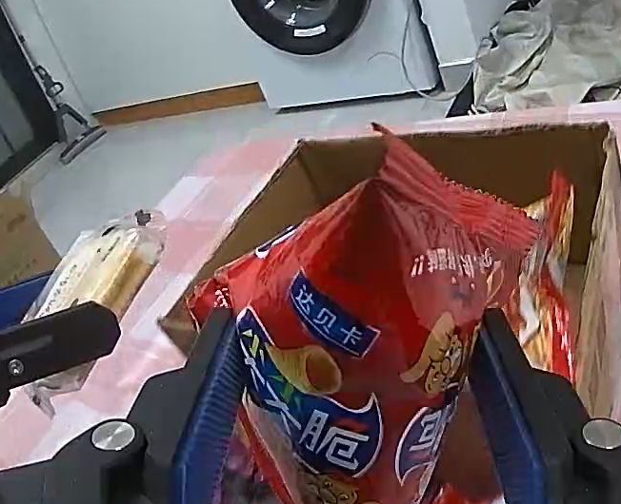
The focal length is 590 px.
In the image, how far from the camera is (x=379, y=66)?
76.58 inches

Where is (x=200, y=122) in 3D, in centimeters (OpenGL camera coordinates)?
(-50.1, 57.7, -258.0)

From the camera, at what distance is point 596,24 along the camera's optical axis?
67.10 inches

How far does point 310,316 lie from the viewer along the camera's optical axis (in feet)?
0.33

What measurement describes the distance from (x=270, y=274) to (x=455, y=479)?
0.666 feet

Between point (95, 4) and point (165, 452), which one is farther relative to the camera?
point (95, 4)

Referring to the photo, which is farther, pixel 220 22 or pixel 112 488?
pixel 220 22

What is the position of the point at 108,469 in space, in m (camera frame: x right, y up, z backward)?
(-0.028, -0.031, -0.075)

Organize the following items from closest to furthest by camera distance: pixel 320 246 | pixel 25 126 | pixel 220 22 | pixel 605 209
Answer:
pixel 320 246, pixel 605 209, pixel 220 22, pixel 25 126

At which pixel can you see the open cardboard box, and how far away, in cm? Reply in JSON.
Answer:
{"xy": [610, 249], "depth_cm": 25.3}

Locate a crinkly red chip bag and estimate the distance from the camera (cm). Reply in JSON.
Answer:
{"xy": [378, 380], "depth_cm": 10.1}

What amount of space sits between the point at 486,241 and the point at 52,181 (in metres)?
3.04

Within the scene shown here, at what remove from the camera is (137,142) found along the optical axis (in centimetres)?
273.6

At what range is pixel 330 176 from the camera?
16.24 inches

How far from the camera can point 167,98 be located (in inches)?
105.76

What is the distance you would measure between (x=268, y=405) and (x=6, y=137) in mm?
3236

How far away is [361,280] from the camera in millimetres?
97

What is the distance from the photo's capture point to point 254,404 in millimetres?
118

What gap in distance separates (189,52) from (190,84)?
0.17m
